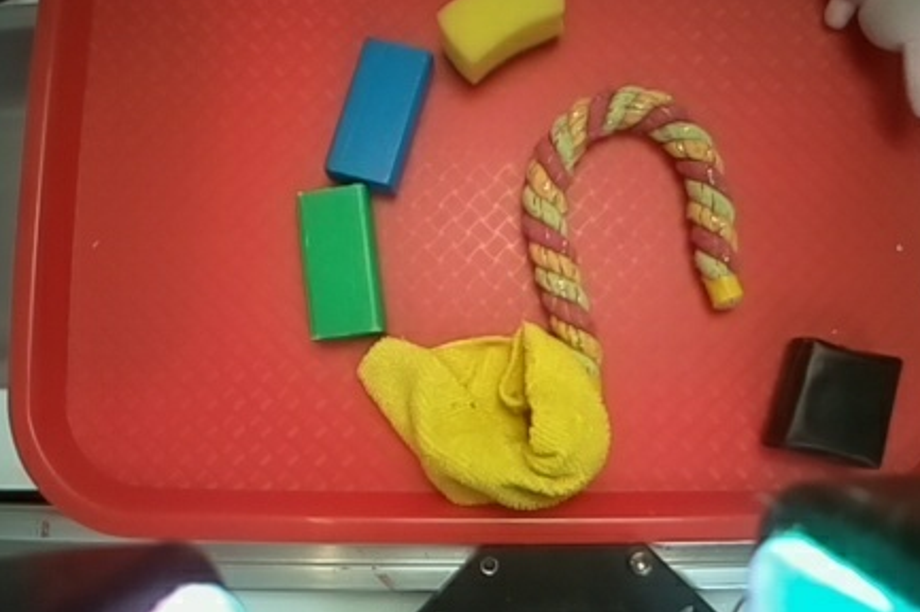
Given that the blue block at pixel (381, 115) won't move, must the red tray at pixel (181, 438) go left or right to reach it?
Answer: right
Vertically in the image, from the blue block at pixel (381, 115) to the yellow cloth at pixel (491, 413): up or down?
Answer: down
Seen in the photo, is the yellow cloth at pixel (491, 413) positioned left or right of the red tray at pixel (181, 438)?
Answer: right
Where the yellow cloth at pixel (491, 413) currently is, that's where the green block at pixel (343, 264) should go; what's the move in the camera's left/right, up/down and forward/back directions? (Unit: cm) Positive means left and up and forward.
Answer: (-5.8, -5.7, -0.3)
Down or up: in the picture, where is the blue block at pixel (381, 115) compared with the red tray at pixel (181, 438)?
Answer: up
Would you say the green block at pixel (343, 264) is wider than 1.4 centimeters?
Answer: Yep
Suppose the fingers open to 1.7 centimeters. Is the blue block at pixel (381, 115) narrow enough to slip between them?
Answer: Nope
